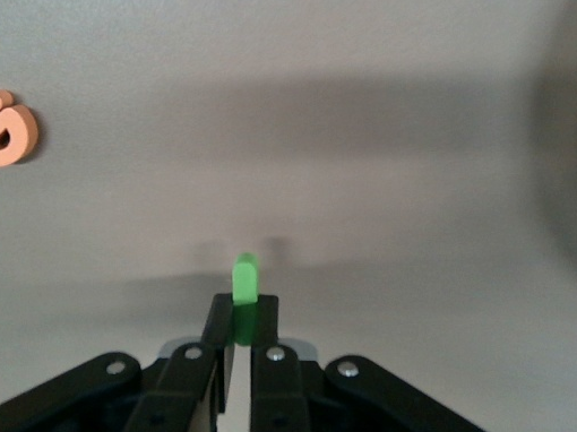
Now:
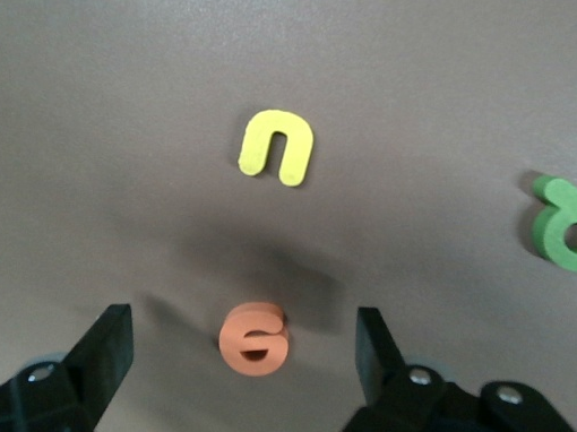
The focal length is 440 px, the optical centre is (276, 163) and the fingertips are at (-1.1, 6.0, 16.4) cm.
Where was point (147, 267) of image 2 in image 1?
out of view
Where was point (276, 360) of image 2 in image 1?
[18, 146]
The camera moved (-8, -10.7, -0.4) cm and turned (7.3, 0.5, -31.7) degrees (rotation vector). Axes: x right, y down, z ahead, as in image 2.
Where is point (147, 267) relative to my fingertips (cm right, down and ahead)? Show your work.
In image 1: out of view, so can't triangulate
Estimated depth ≈ 16.6 cm
Right of the camera = (x − centre x) × depth / focal length = (147 − 276) × 16.6 / 440 = -4.9 cm
Down from the camera = (y − centre y) × depth / focal length = (267 − 163) × 16.6 / 440 = 3.9 cm
Offset = (right, down, depth) − fingertips = (-4.9, 3.9, 16.6) − (-1.1, 6.0, 16.4) = (-3.8, -2.1, 0.2) cm
Would closing now pinch that exact spot? no
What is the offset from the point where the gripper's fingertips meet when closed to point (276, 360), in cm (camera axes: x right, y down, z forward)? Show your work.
In image 1: (18, 146)
Lens distortion: small
Corrected for the turn = (18, 146) rotated by (-7.3, -0.5, 31.7) degrees = (49, 67)
Shift in y = 67 − 360 = -293 px
Pixels from centre = 67 − 163 = -96 px
Depth = (focal length × move down − pixels from centre × move ahead) / shift = (440 × (-10.7) − (-96) × (-0.4)) / (-293) = (-4708 − 38.4) / (-293) = -4746.4 / (-293) = 16.2 cm
Right of the camera = (x − centre x) × depth / focal length = (276 − 276) × 16.2 / 440 = 0.0 cm
Down from the camera = (y − centre y) × depth / focal length = (360 − 163) × 16.2 / 440 = 7.3 cm
Offset = (right, down, depth) − fingertips = (0.0, 7.3, 16.2) − (-1.1, 6.0, 16.4) = (1.1, 1.3, -0.2) cm
Would closing now pinch that exact spot? maybe
